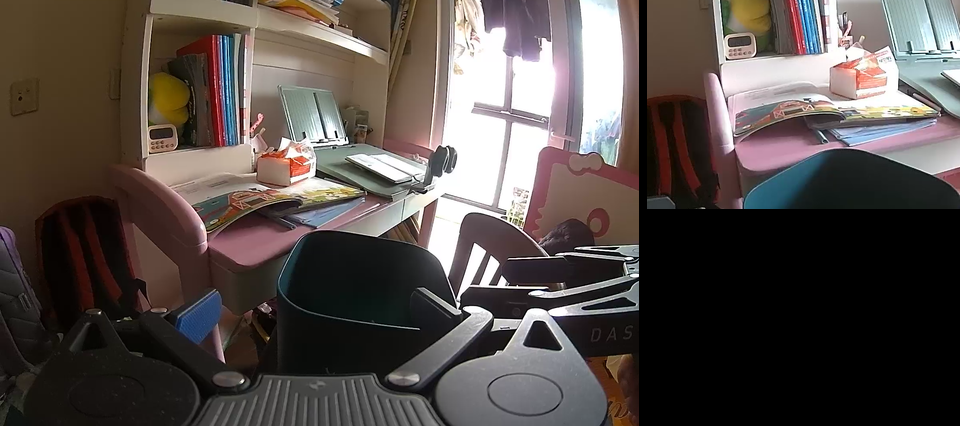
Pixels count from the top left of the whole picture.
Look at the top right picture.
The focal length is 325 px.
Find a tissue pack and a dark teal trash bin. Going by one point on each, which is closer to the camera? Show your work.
Tissue pack: pixel (863, 75), depth ≈ 62.8 cm
Dark teal trash bin: pixel (852, 194), depth ≈ 48.6 cm
Comparison: 48.6 < 62.8
Answer: dark teal trash bin
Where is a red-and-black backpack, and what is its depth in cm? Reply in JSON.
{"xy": [671, 142], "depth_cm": 89.9}
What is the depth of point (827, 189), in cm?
48.9
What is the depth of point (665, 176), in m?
0.90
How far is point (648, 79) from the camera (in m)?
0.90
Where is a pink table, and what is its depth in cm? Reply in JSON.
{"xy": [791, 151], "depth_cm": 49.7}
